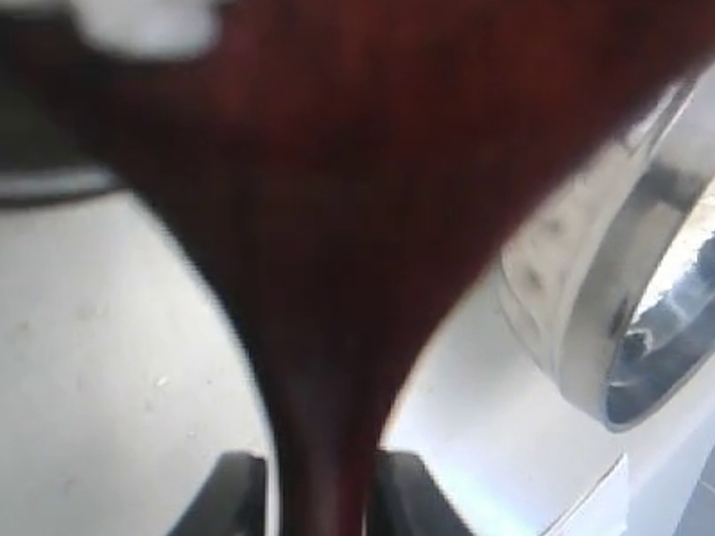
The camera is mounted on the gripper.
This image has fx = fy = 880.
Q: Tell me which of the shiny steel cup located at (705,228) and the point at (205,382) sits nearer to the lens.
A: The point at (205,382).
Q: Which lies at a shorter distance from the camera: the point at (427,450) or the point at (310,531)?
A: The point at (310,531).
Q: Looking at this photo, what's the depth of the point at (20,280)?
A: 16.0cm.
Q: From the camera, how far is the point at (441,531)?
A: 9.4cm.
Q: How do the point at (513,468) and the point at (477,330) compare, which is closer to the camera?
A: The point at (477,330).
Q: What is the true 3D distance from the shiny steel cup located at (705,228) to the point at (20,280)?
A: 23.4cm.
